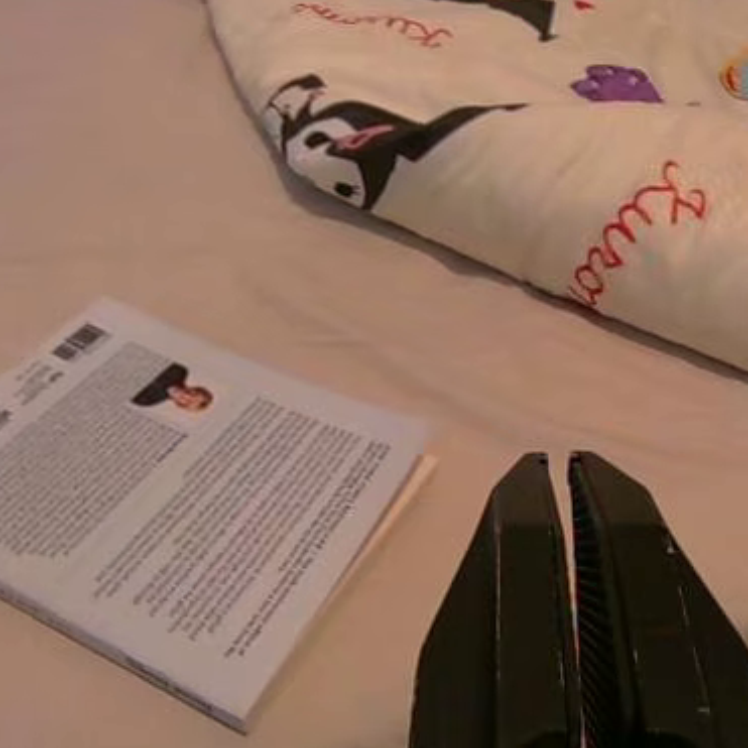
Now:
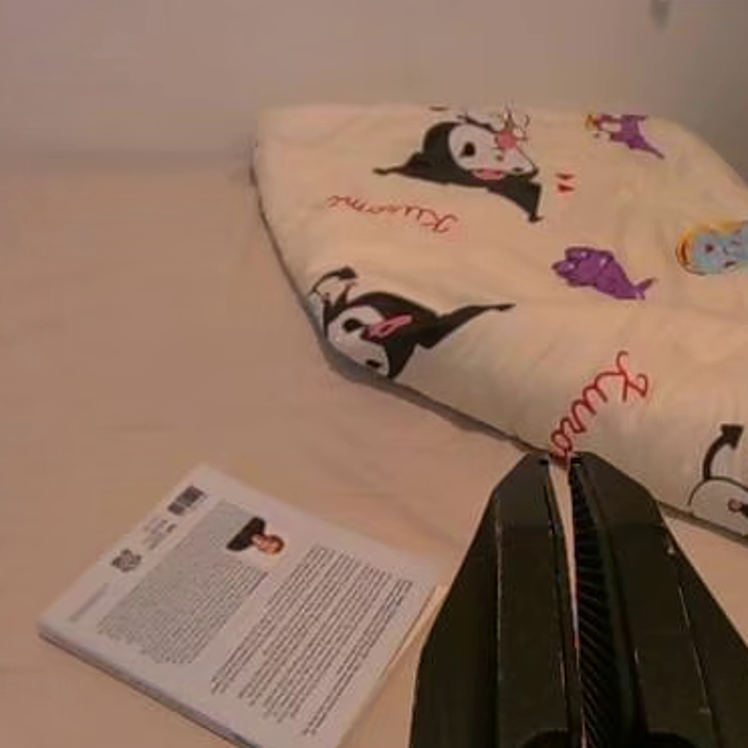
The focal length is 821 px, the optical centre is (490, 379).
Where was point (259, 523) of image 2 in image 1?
[178, 371]
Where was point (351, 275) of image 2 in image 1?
[317, 83]
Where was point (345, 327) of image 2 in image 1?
[308, 143]
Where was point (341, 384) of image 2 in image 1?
[303, 218]
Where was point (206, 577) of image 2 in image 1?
[100, 440]
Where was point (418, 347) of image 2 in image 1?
[401, 160]
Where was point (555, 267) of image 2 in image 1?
[574, 86]
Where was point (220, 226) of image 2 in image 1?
[159, 42]
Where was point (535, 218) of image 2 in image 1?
[547, 36]
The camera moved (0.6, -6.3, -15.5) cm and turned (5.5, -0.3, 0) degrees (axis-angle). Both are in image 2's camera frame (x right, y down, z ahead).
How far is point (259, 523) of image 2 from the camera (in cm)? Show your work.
Same point in image 1: (178, 371)
Lens distortion: small
With the camera's turn undone = (178, 371) rotated by (-5.5, 0.3, 0) degrees = (182, 450)
Disparity in x = 182 − 259 = -77 px
Pixels from centre = 182 − 490 = -308 px
Depth = (focal length × move right − pixels from centre × move ahead) / disparity = (821 × 0.6 − (-308) × (-15.5)) / (-77) = (492.6 − 4774) / (-77) = -4281.4 / (-77) = 55.6 cm
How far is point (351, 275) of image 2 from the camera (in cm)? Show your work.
Same point in image 1: (317, 83)
Lens distortion: small
With the camera's turn undone = (317, 83) rotated by (-5.5, 0.3, 0) degrees = (326, 170)
Disparity in y = 170 − 275 = -105 px
Pixels from centre = 170 − 379 = -209 px
Depth = (focal length × move down − pixels from centre × move ahead) / disparity = (821 × (-6.3) − (-209) × (-15.5)) / (-105) = (-5172.3 − 3239.5) / (-105) = -8411.8 / (-105) = 80.1 cm
